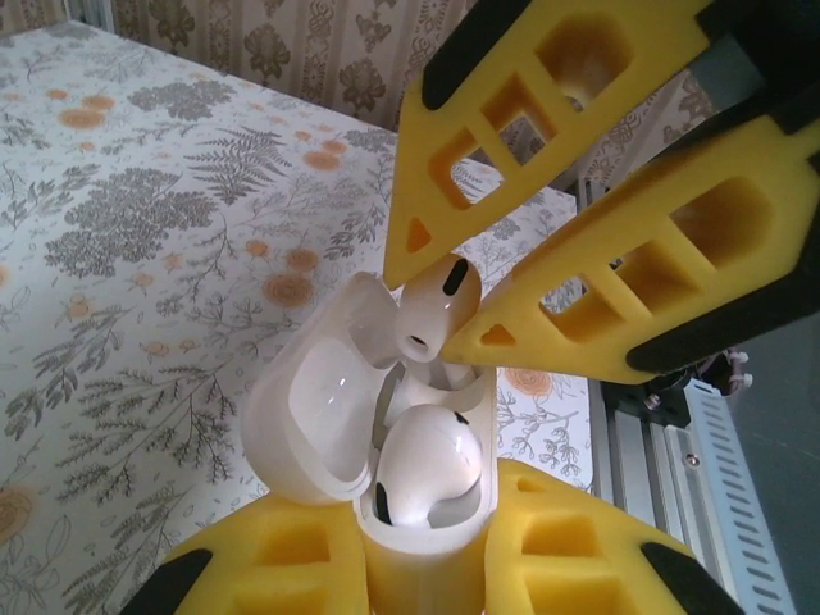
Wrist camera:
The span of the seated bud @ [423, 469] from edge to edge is 1.6 cm.
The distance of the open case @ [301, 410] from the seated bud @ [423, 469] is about 1.9 cm.
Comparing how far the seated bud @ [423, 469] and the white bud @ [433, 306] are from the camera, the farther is the white bud.
